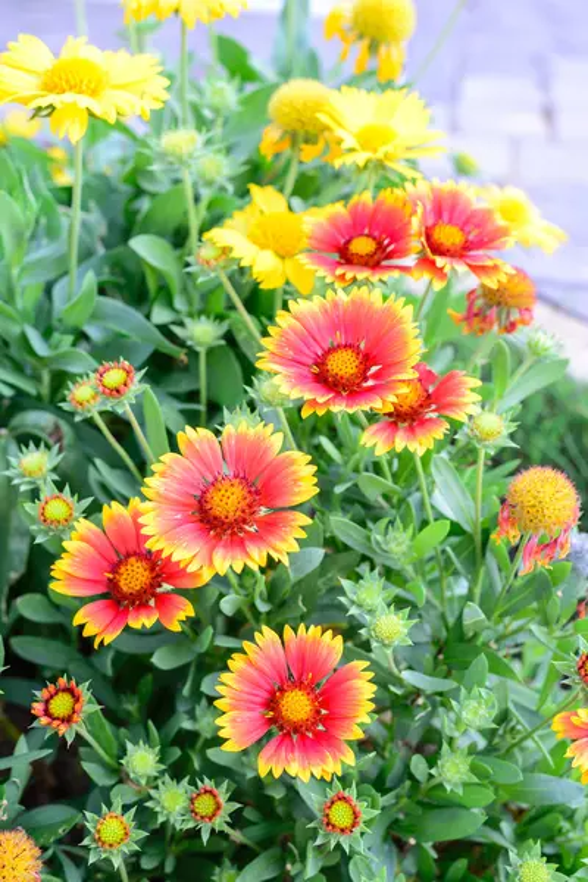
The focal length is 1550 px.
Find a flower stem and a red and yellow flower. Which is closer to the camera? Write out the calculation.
Flower stem: pixel (75, 216), depth ≈ 70.8 cm
Red and yellow flower: pixel (228, 499), depth ≈ 59.3 cm
Depths: 59.3 < 70.8
Answer: red and yellow flower
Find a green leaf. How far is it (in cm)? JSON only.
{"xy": [452, 494], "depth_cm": 67.7}
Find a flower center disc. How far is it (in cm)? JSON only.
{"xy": [75, 78], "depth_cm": 67.5}
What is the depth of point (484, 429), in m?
0.629
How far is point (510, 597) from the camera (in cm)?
67.0
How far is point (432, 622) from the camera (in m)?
0.690
